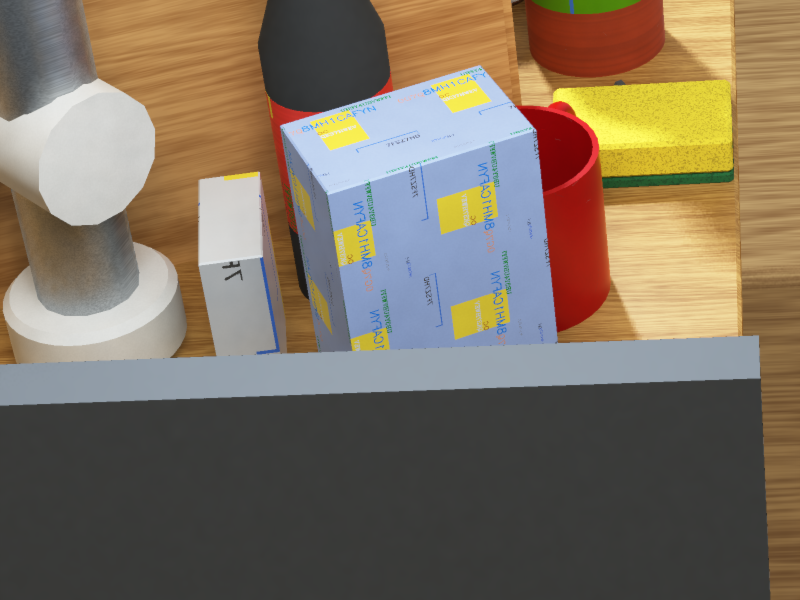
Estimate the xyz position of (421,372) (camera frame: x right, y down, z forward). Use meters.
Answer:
(0.006, 0.021, 0.752)

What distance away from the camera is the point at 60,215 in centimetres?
117.5

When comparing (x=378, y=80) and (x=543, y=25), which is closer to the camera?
(x=378, y=80)

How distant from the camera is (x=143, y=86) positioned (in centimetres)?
125.8

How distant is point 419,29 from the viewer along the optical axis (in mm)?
1279

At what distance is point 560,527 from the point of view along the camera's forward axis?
771 millimetres

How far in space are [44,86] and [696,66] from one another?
41.3cm

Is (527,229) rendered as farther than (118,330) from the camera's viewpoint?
No

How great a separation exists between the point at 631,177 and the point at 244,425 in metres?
0.597

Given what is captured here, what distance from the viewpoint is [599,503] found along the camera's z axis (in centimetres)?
76.4

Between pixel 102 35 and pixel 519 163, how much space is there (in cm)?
26.0

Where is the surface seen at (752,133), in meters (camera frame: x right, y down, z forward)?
(0.336, -0.159, 2.471)

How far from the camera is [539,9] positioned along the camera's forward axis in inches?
55.53

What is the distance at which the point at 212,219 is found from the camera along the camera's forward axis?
119.3 centimetres

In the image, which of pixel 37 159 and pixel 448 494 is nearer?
pixel 448 494

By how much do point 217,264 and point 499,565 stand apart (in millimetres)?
411

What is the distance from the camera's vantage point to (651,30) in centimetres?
141.7
